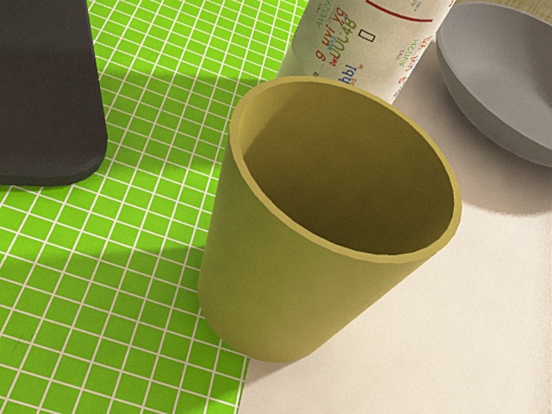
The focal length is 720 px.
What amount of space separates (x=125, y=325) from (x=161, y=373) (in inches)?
0.90

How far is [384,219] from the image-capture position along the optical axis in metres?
0.279

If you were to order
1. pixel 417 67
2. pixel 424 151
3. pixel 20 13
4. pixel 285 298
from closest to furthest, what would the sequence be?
1. pixel 285 298
2. pixel 424 151
3. pixel 20 13
4. pixel 417 67

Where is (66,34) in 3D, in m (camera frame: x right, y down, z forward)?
(-0.101, -0.083, 0.347)

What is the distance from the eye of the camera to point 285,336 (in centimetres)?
25.8

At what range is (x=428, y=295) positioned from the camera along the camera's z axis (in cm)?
33.2

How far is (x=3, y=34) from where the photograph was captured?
332mm

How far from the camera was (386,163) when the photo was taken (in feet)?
0.901

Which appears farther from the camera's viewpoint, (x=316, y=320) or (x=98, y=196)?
(x=98, y=196)

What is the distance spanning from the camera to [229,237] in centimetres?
23.8

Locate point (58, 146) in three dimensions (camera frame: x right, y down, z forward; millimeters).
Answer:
(-91, -25, 300)

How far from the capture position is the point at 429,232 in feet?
0.815

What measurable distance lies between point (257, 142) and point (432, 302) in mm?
122

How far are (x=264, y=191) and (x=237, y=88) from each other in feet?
0.360

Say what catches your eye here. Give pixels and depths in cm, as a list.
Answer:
- cup [330, 191]: 29.2 cm

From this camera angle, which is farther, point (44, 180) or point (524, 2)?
point (524, 2)

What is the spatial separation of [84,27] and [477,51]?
259 mm

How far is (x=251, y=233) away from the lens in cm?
22.4
